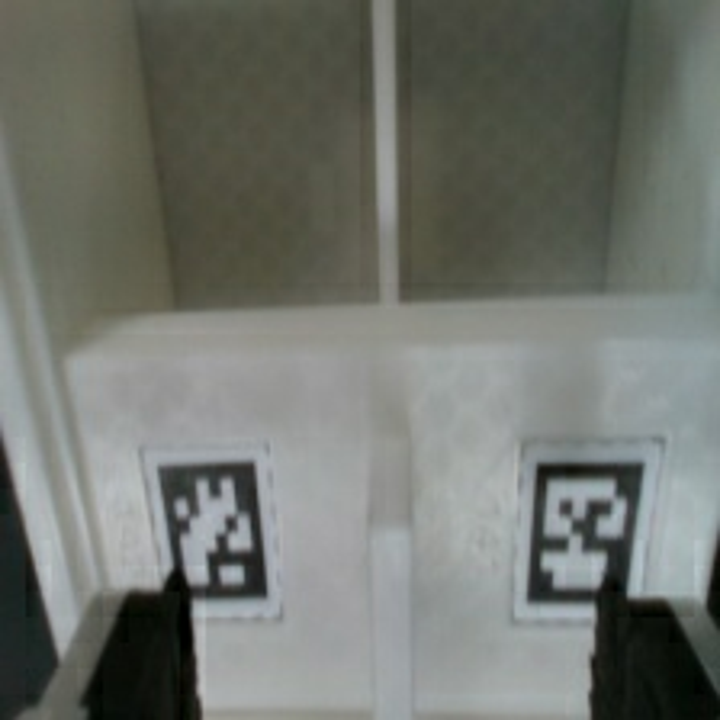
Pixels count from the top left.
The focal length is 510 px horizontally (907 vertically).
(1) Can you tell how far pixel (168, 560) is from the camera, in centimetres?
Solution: 10.5 cm.
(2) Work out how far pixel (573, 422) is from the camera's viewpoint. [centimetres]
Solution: 9.2 cm.
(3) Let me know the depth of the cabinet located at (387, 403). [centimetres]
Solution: 9.4 cm.
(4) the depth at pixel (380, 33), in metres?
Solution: 0.090 m.
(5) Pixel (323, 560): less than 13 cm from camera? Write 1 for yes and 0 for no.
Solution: 1
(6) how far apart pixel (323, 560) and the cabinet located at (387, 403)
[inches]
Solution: 1.0 in.
